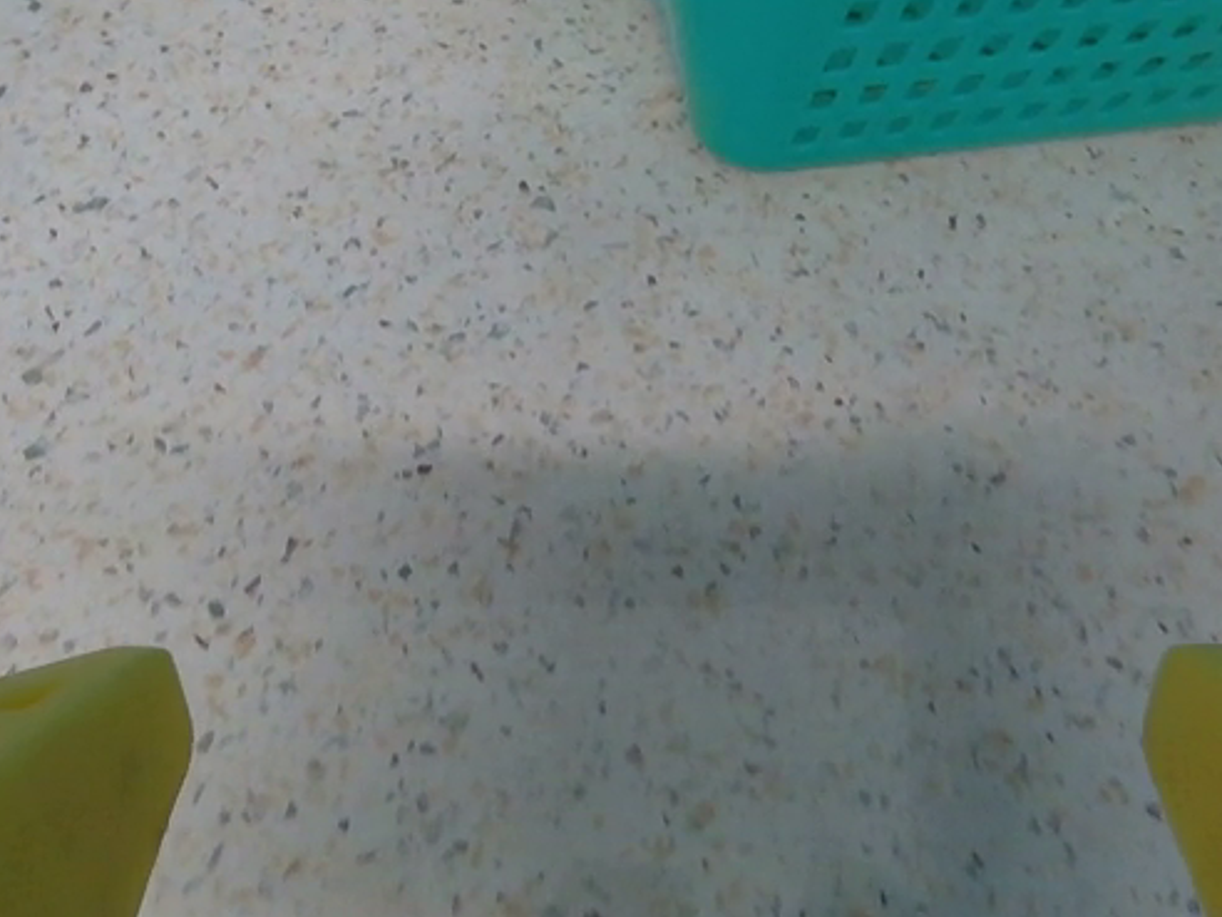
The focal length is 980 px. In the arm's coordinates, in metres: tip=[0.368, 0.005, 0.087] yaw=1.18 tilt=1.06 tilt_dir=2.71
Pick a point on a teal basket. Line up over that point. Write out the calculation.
Teal basket: pixel (1044, 3)
Spot straight below the gripper: (634, 817)
Error right in the image ≈ 0.073 m
Error up in the image ≈ 0.125 m
Image right, in the arm's axes = (cos(yaw), sin(yaw)) = (cos(1.18), sin(1.18)) = (0.381, 0.925)
Image up, in the arm's axes = (-sin(yaw), cos(yaw)) = (-0.925, 0.381)
Move = error right × image right + error up × image up = 0.073 × (0.381, 0.925) + 0.125 × (-0.925, 0.381) = (-0.088, 0.115) m
Target = tip + move = (0.368, 0.005) + (-0.088, 0.115) = (0.280, 0.120) m
Distance to move = √((-0.088)² + 0.115²) = 0.145 m
Lined up before moving (within 0.02 m)? 0.145 ≥ 0.02, so no
